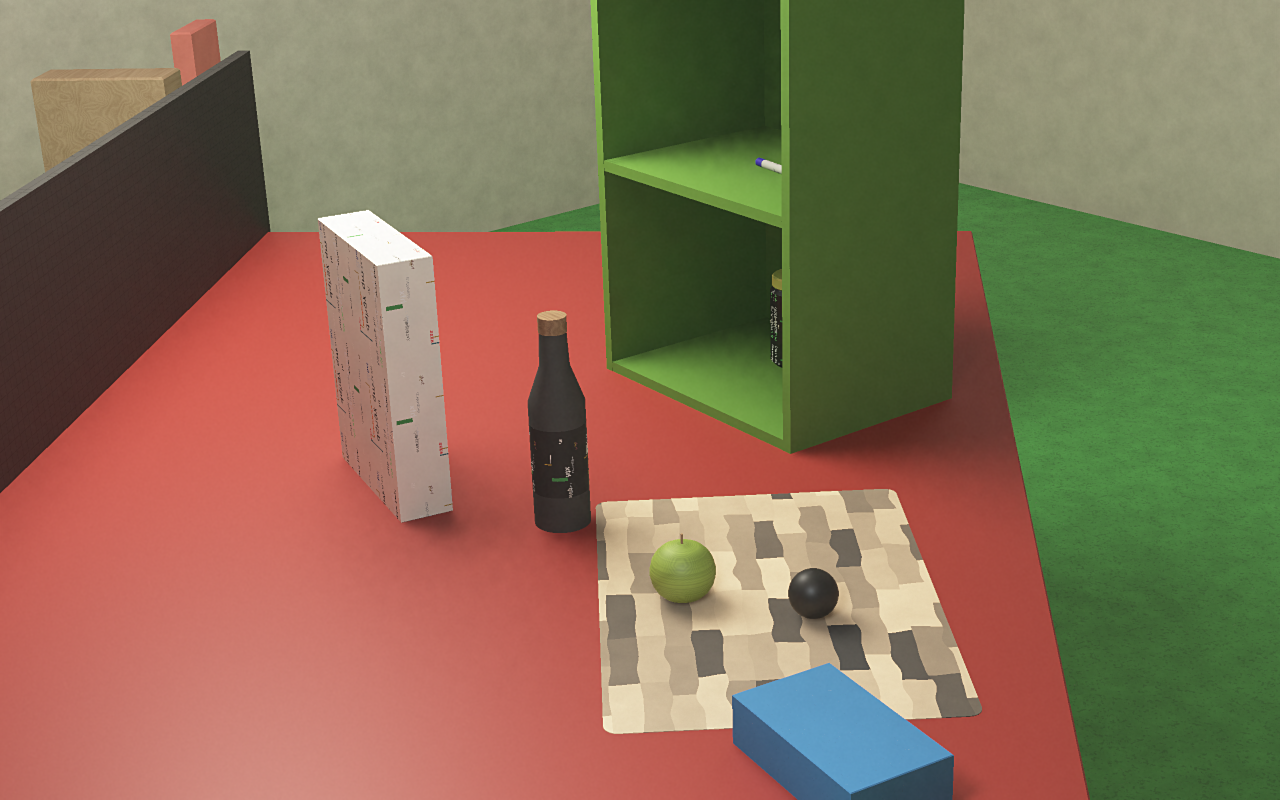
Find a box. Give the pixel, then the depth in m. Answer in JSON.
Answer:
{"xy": [387, 362], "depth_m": 1.869}

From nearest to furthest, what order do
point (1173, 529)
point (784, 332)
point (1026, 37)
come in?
point (784, 332)
point (1173, 529)
point (1026, 37)

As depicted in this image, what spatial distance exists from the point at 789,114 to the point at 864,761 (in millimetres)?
783

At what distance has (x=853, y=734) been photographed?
1436mm

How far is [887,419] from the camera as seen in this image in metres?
2.15

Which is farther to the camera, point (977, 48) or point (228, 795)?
point (977, 48)

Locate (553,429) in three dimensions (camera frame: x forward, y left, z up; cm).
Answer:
(185.7, 8.9, -3.0)

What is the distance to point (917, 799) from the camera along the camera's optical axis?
1400mm

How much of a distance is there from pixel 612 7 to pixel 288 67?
2.91 metres

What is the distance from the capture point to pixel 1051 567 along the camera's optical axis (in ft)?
10.97

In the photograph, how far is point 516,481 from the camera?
202.6 centimetres

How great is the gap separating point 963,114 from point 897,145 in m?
3.82

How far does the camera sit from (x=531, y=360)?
7.813ft

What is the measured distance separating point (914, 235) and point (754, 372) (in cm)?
29.8

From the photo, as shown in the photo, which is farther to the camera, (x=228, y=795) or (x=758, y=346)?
(x=758, y=346)

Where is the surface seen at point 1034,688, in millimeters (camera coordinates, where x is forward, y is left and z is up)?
(1583, -344, -252)

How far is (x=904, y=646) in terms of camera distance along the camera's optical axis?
165.7 cm

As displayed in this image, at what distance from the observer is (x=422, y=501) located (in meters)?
1.94
